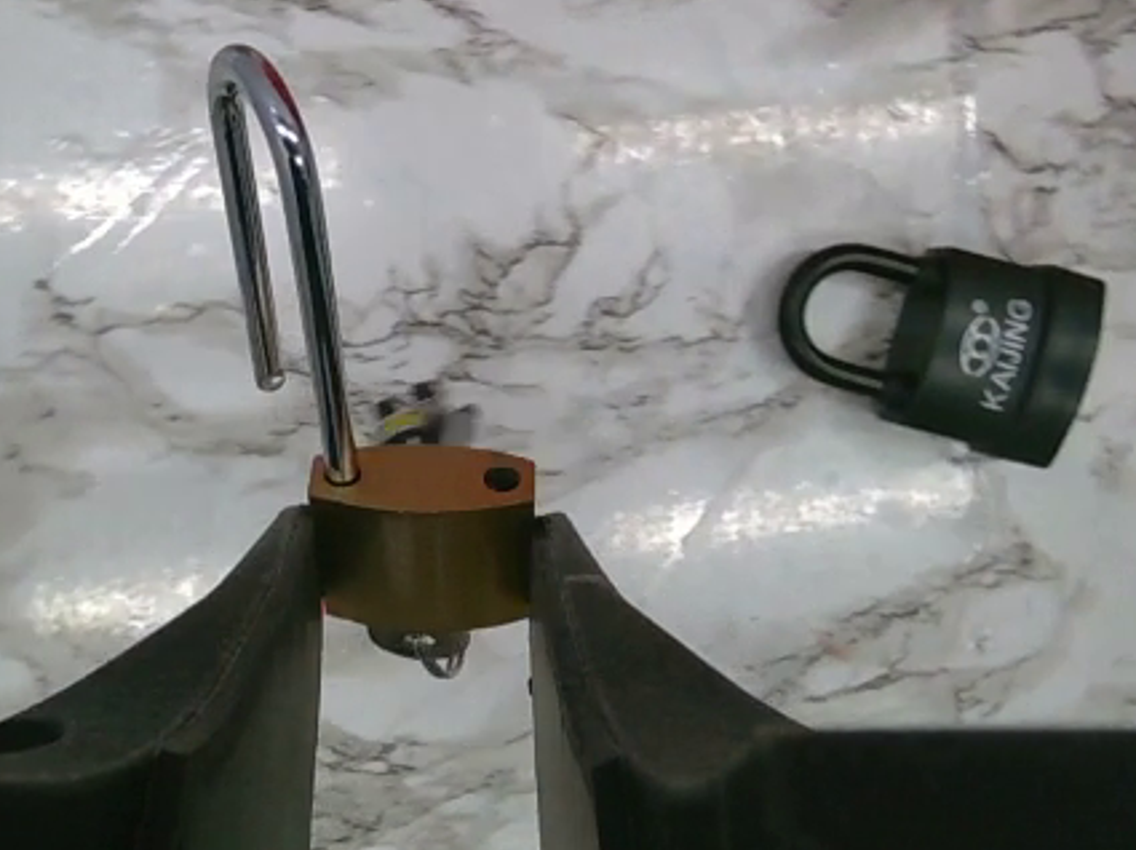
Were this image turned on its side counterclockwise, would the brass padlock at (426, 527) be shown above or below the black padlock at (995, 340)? Below.
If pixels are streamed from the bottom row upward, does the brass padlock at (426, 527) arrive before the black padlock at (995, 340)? Yes.
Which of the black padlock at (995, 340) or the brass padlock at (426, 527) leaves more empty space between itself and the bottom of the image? The black padlock.
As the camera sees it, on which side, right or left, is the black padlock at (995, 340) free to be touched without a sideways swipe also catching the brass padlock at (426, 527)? Right.
